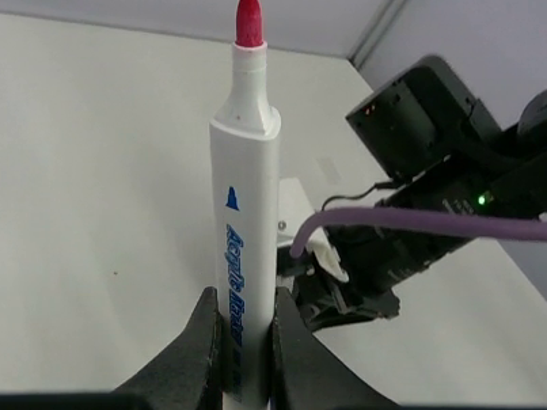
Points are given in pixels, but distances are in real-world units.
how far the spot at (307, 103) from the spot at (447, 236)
Roughly 46.2 centimetres
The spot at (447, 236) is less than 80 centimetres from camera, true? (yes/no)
Yes
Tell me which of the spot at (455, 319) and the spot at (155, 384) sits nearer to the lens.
The spot at (155, 384)
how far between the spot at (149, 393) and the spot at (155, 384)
Roughly 0.4 centimetres
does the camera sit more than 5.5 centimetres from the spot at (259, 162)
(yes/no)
Yes
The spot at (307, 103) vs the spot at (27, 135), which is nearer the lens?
The spot at (27, 135)
